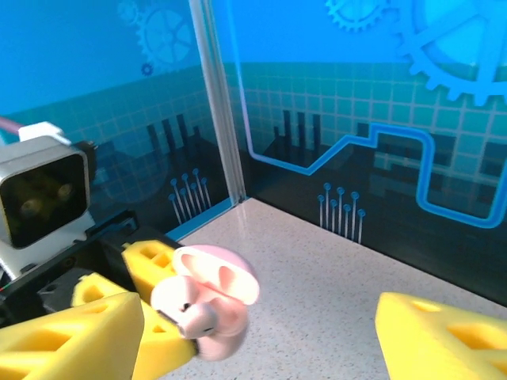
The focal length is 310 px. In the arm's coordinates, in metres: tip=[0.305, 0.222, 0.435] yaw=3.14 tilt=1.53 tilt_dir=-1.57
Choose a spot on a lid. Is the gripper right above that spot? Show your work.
Lid: pixel (217, 267)
Going straight down, the gripper lands: below the picture
Offset right in the picture ≈ -0.023 m
Offset up in the picture ≈ 0.048 m
Picture right, in the arm's axes = (cos(yaw), sin(yaw)) = (cos(3.14), sin(3.14)) = (-1.000, 0.002)
Picture up, in the arm's axes = (-sin(yaw), cos(yaw)) = (-0.002, -1.000)
Move = offset right × picture right + offset up × picture up = -0.023 × (-1.000, 0.002) + 0.048 × (-0.002, -1.000) = (0.023, -0.048) m
Goal = tip + move = (0.305, 0.222) + (0.023, -0.048) = (0.328, 0.174) m
Distance to move = √(0.023² + (-0.048)²) = 0.053 m
Lined up (within 0.02 m)? 0.053 ≥ 0.02, so no
